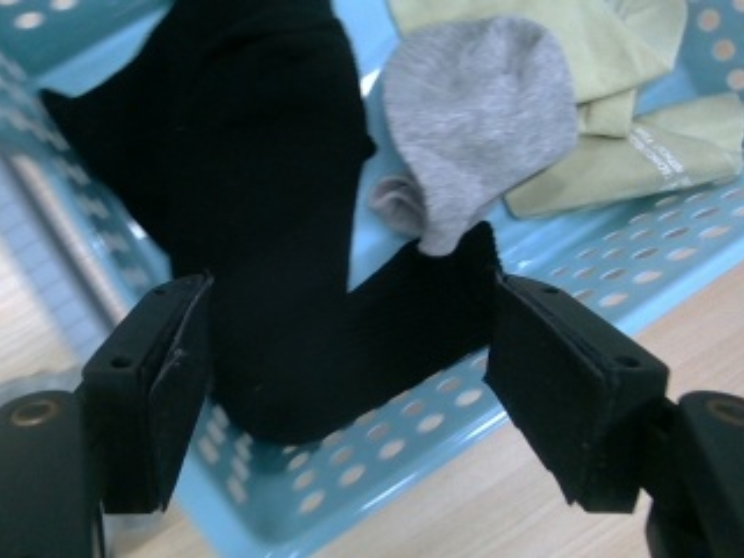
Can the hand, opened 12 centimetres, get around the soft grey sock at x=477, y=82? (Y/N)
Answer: Y
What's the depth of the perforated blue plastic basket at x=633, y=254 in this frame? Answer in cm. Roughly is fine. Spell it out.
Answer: Nineteen centimetres
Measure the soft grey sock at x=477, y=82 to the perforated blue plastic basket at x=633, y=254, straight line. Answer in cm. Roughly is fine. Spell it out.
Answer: Nine centimetres
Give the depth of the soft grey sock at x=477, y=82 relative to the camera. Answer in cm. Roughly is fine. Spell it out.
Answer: Twenty centimetres
